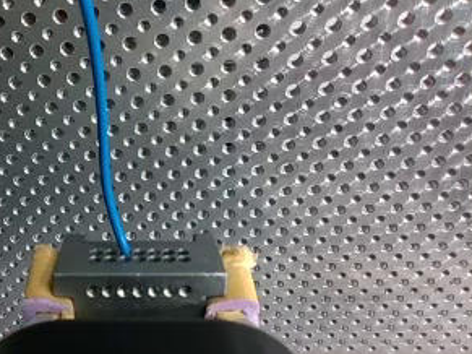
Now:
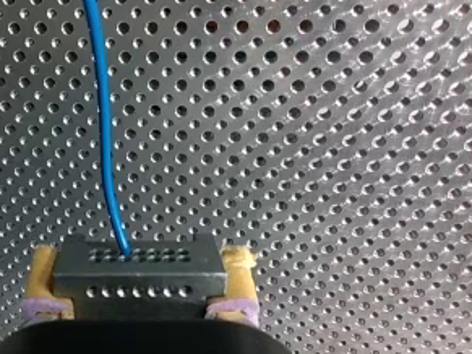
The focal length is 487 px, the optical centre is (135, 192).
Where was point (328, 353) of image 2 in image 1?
[302, 287]
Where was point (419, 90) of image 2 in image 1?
out of view
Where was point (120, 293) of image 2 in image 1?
moved
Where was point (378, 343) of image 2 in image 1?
[356, 270]
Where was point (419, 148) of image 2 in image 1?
[382, 24]
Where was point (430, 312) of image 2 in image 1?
[412, 227]
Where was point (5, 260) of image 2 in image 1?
out of view
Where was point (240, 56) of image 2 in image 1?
out of view
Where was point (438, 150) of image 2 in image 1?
[405, 24]
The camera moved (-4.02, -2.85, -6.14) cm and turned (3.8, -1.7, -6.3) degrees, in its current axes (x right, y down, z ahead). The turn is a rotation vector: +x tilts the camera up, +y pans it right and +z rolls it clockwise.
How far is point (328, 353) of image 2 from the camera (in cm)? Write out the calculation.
In image 1: (302, 287)
Lens distortion: small
Corrected for the turn = (302, 287) rotated by (-3.8, 1.7, 6.3) degrees = (308, 341)
Disparity in x = 308 − 328 = -20 px
Pixels from centre = 308 − 135 = 173 px
Depth = (focal length × move right − pixels from centre × move ahead) / disparity = (487 × (-4.02) − 173 × (-6.14)) / (-20) = (-1957.74 − (-1062.22)) / (-20) = -895.52 / (-20) = 44.8 cm
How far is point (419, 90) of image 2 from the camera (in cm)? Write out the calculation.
In image 1: out of view, so can't triangulate
Estimated depth ≈ 31.3 cm
